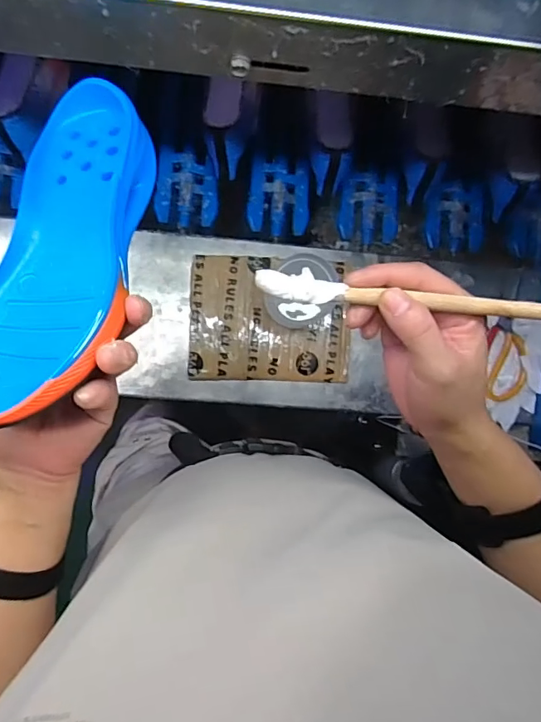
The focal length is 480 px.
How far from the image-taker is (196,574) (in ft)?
0.941

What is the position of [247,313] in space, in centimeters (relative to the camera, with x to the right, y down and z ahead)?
(-3.6, -6.9, 70.6)

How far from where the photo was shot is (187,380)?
2.311ft

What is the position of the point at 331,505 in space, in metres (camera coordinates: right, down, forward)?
(0.042, 0.103, 0.347)

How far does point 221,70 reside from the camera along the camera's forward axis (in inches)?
14.92

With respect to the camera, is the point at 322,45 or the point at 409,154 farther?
the point at 409,154

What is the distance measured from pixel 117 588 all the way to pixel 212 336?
0.447 meters

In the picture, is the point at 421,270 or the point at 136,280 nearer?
the point at 421,270

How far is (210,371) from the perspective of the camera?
2.273 feet

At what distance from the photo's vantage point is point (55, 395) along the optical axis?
25.3 centimetres

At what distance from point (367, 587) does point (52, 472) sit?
0.218 metres

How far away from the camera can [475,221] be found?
82.4 centimetres

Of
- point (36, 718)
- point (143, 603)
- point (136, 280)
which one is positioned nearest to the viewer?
point (36, 718)

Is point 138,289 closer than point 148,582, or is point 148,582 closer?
point 148,582

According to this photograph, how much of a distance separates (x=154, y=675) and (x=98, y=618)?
0.157ft

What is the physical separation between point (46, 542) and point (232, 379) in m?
0.397

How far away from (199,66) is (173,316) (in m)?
0.372

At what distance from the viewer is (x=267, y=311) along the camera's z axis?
2.327 ft

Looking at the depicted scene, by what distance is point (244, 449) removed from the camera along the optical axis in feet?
1.572

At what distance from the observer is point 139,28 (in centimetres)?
33.8

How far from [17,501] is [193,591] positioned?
0.151 meters

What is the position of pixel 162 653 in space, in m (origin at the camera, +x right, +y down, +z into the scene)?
(-0.057, 0.152, 0.246)

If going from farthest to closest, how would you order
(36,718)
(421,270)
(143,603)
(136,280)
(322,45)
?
(136,280), (322,45), (421,270), (143,603), (36,718)
